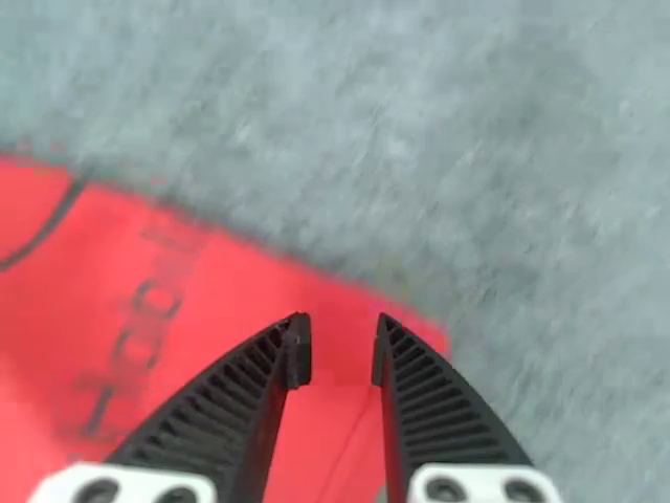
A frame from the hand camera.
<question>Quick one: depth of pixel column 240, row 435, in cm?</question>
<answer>8.7 cm</answer>
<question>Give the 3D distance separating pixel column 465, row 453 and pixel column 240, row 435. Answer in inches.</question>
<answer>1.6 in</answer>
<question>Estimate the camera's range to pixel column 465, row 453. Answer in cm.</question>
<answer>8.4 cm</answer>
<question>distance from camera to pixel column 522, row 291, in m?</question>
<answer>0.167 m</answer>
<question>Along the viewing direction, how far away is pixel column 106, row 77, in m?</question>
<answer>0.134 m</answer>
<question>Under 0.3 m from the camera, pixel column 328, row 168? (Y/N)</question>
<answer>Y</answer>
